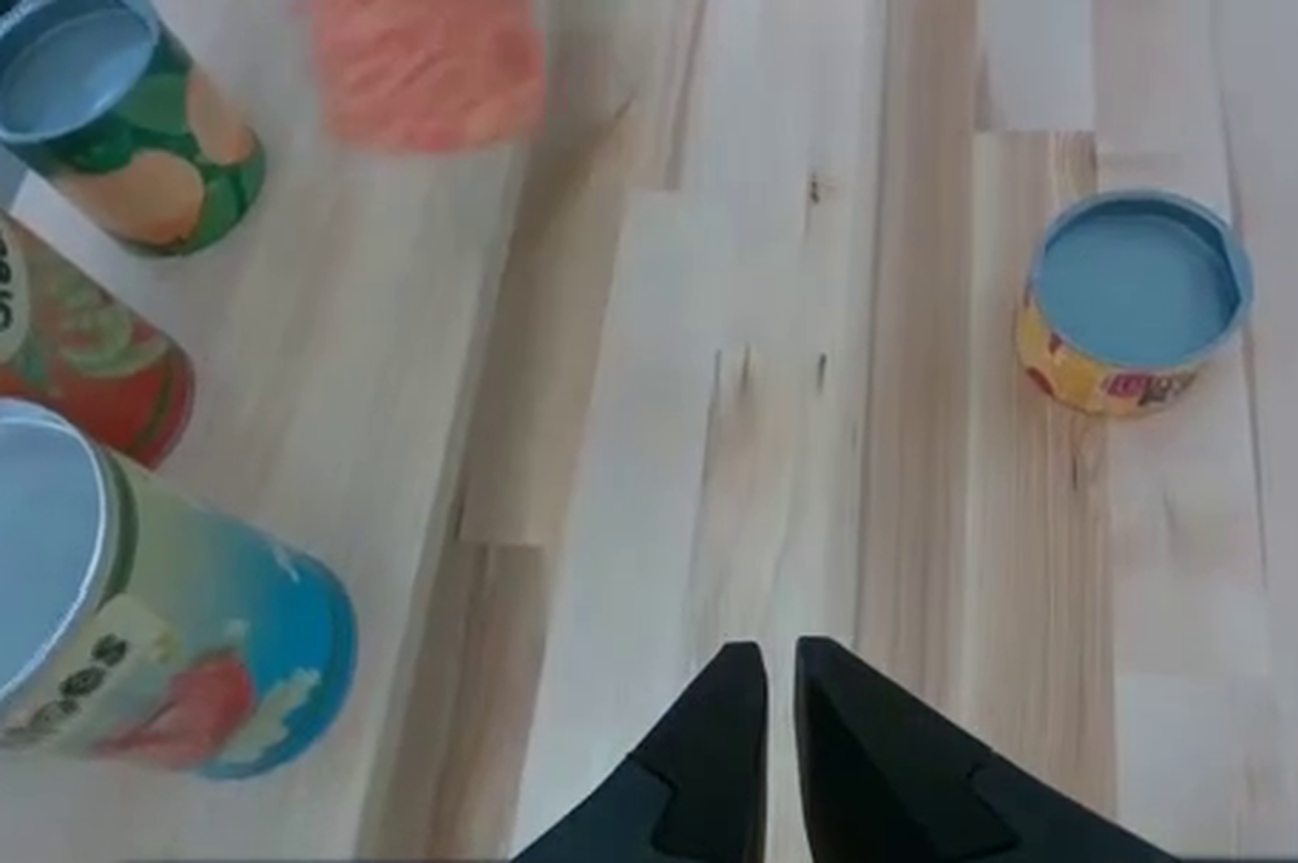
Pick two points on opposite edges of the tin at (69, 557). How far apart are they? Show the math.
Physical size ≈ 6.4 cm
Endpoints: (52, 753), (81, 434)
Size in the image = √((81 − 52)² + (753 − 434)²) = 320 px
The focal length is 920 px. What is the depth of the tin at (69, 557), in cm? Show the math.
Distance from the camera = focal length × physical size ÷ size in the image = 920 × 6.4 ÷ 320 = 18.4 cm
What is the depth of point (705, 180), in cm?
36.1
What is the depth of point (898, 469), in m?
0.307
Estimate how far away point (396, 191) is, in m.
0.321
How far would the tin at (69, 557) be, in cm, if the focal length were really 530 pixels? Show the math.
Distance from the camera = focal length × physical size ÷ size in the image = 530 × 6.4 ÷ 320 = 10.6 cm
